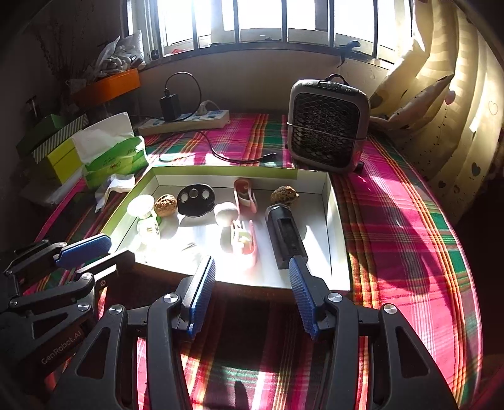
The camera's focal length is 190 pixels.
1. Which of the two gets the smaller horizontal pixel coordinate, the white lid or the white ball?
the white lid
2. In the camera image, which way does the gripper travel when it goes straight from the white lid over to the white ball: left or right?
right
